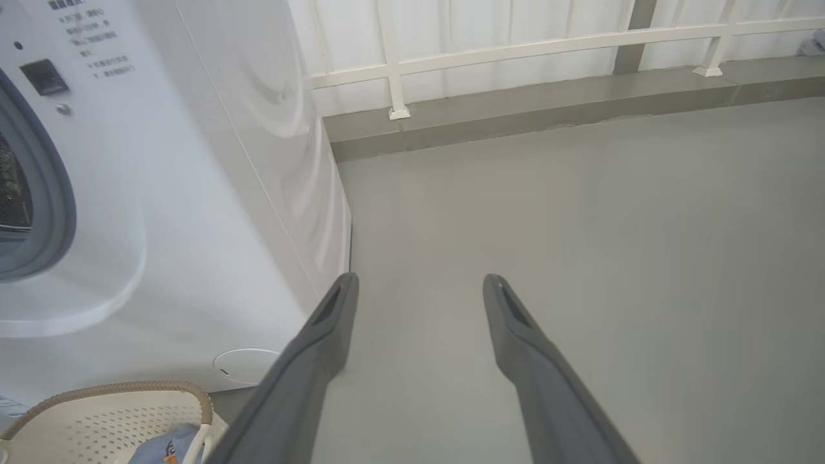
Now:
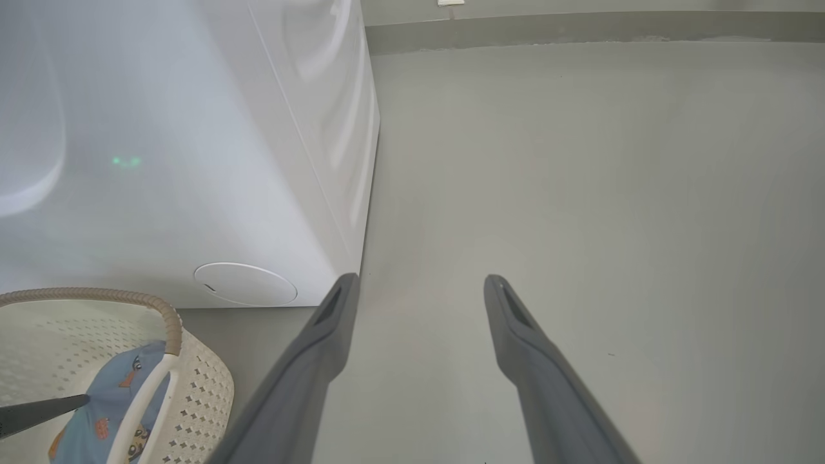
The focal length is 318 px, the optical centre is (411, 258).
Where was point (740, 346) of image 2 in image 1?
[652, 362]
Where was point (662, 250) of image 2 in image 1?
[583, 294]
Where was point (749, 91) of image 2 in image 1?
[640, 157]
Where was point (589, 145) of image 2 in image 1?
[519, 218]
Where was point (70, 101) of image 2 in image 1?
[149, 253]
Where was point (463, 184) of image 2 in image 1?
[424, 261]
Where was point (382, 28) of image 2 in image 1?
[345, 142]
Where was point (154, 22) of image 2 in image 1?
[213, 211]
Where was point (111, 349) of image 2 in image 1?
[135, 438]
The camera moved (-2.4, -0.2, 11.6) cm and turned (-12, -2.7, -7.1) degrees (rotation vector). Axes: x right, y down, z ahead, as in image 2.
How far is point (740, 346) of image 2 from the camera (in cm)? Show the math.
In image 1: (652, 362)
Lens distortion: too large to triangulate
Depth ~ 35.8 cm
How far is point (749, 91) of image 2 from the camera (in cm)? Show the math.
In image 1: (640, 157)
Lens distortion: too large to triangulate
Depth ~ 64.6 cm
